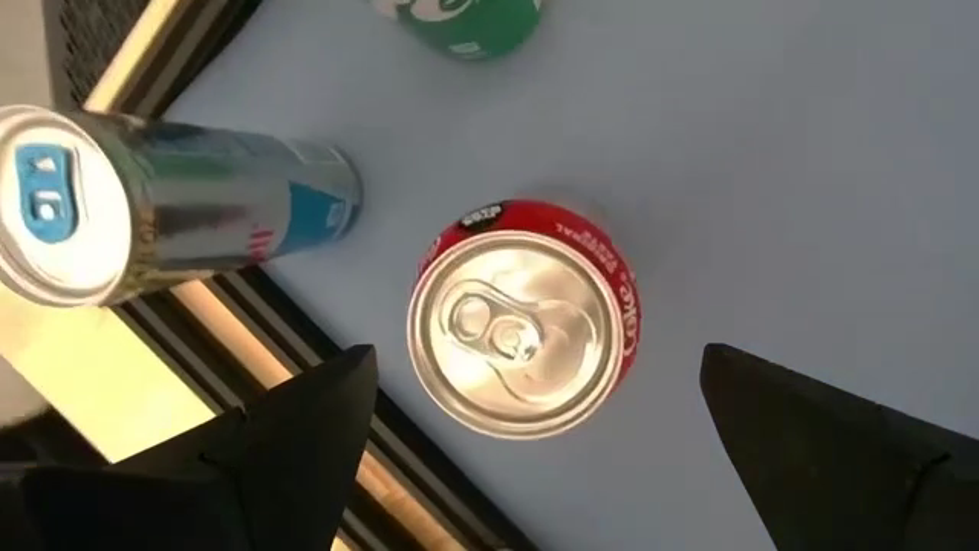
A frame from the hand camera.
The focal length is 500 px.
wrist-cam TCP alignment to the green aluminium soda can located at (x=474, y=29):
2 centimetres to the left; 8 centimetres up.
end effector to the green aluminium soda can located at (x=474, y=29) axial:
9 centimetres.
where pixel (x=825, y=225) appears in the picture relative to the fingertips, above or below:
Above.
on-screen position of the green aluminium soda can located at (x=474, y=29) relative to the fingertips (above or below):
Above.
